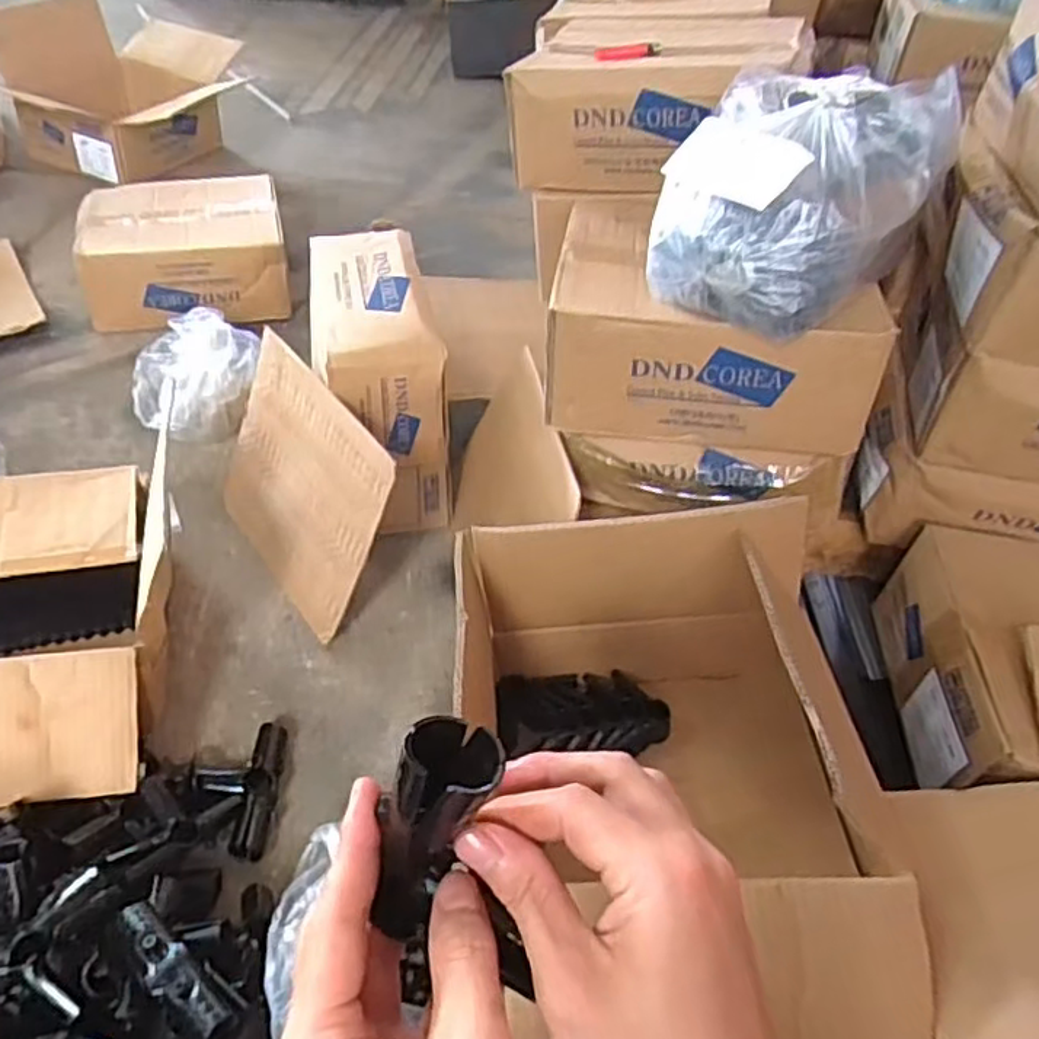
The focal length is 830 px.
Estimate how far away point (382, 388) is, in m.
1.03
